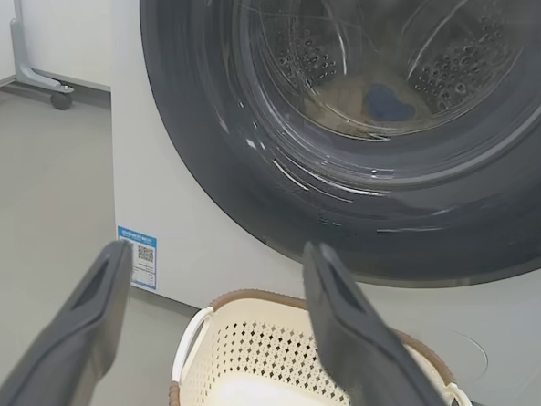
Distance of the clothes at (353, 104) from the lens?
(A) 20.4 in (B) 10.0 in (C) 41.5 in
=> (A) 20.4 in
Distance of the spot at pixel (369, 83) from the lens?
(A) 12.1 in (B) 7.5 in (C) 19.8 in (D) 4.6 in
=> (C) 19.8 in
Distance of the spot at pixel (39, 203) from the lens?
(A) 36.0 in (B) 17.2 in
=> (A) 36.0 in
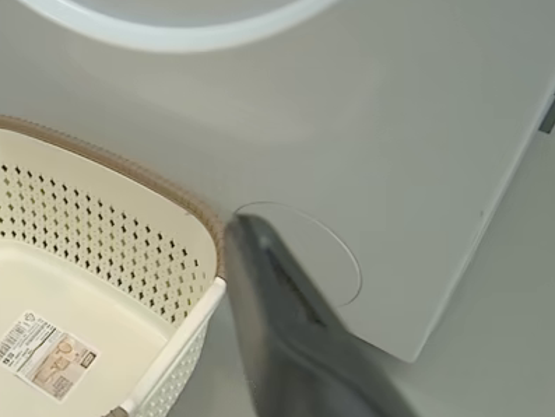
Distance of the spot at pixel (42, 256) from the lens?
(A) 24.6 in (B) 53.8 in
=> (A) 24.6 in
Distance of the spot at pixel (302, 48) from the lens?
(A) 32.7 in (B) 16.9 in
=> (B) 16.9 in
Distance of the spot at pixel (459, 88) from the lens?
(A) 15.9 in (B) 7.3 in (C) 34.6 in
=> (A) 15.9 in
